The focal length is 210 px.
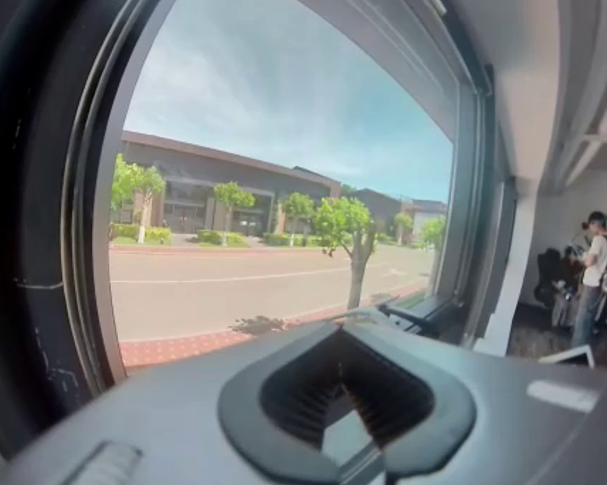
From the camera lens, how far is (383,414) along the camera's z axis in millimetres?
77

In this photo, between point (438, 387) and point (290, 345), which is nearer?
point (438, 387)

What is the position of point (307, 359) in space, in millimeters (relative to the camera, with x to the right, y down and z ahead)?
(1, 47, 81)

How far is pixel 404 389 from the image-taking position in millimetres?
65

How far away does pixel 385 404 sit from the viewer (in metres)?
0.075

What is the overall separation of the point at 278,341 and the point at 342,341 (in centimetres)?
3.0

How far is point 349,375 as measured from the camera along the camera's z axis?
96mm

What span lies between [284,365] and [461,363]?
6.4 cm

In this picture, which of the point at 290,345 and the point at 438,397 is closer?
the point at 438,397

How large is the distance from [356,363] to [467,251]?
0.618 m

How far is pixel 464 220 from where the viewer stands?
1.681 feet

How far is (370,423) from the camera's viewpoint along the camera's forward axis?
3.36 inches

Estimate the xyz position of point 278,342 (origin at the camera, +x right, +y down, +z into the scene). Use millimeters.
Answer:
(-11, 42, 88)

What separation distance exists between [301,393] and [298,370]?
0.011 m

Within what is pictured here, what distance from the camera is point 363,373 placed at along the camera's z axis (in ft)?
0.281

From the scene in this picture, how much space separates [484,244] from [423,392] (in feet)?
2.160

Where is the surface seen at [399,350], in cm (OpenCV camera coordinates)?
(3.6, 4.4, 7.5)

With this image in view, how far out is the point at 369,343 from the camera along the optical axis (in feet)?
0.268

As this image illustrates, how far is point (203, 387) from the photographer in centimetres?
6.0
